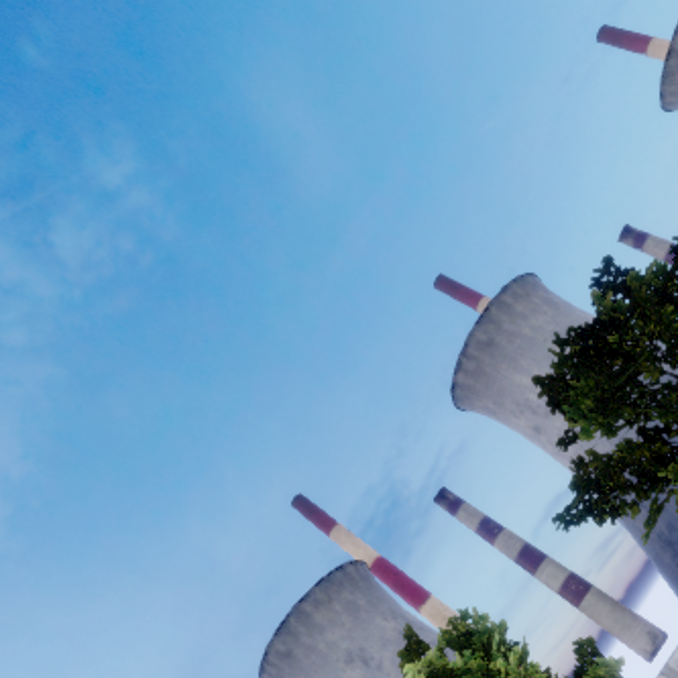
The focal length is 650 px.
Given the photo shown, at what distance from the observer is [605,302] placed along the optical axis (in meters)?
16.1

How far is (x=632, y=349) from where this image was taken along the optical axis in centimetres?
1612

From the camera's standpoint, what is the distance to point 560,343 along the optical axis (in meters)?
16.5

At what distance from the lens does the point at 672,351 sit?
15495 millimetres
